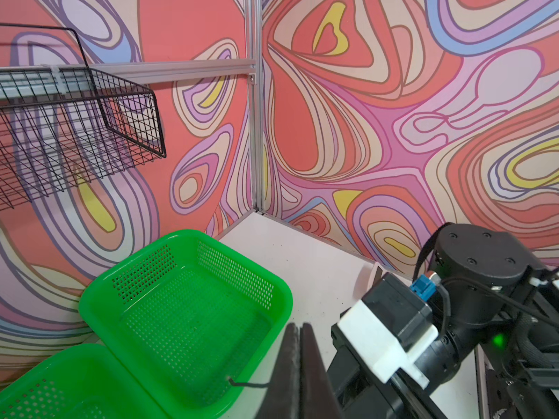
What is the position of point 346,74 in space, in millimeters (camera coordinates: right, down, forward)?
(163, -307, 555)

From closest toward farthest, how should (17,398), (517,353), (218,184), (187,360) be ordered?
(517,353) < (17,398) < (187,360) < (218,184)

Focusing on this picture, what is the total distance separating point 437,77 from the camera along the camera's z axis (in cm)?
45.8

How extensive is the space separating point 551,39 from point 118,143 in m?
0.79

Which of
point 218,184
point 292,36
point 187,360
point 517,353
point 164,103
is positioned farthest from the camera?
point 218,184

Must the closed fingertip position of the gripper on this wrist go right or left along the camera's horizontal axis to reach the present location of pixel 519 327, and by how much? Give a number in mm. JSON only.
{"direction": "right", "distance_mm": 196}

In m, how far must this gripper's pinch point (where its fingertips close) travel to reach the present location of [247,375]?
0.34

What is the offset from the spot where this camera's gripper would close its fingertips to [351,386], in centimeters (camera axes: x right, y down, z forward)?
(5.2, 8.4, 9.3)

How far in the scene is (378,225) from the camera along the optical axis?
68.8cm

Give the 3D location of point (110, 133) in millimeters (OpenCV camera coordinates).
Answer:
(-317, -134, 465)

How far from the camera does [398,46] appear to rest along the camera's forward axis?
1.556 ft

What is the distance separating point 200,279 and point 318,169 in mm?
443

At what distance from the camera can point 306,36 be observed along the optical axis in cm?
57.1

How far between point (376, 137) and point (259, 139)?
0.38 metres

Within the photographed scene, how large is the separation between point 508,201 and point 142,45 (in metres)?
0.81

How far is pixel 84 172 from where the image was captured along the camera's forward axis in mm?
449

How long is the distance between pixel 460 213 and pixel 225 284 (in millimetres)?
610

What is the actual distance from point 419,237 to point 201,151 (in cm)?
64.2

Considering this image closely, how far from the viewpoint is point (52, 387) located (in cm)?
39.8

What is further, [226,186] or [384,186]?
[226,186]

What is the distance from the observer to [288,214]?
2.897ft

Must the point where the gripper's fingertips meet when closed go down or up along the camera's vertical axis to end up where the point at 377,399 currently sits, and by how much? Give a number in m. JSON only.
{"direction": "down", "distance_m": 0.076}

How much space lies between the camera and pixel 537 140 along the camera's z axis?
41.4 cm

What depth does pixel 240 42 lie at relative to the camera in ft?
2.07

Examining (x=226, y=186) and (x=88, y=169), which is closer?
(x=88, y=169)

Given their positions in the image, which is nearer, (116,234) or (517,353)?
(517,353)

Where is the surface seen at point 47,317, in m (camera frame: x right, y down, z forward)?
(-0.428, 0.188, 0.471)
